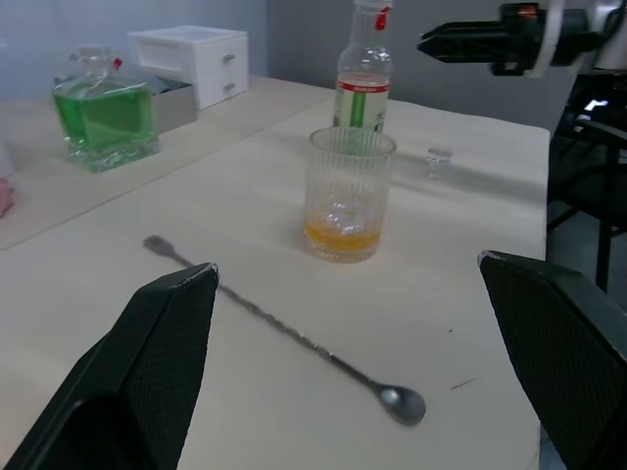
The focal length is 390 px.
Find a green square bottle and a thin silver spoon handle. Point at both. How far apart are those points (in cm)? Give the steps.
Green square bottle: pixel (103, 107), depth ~ 41.7 cm
Thin silver spoon handle: pixel (253, 308), depth ~ 27.7 cm
Gap across the image ~ 26.4 cm
Depth gap = 41.7 - 27.7 = 14.0 cm
Straight-line distance = sqrt(gap across the image**2 + depth gap**2) = sqrt(26.4**2 + 14.0**2) = 29.9 cm
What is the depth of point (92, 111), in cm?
41.0
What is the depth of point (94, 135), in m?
0.419
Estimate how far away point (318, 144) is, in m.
0.313
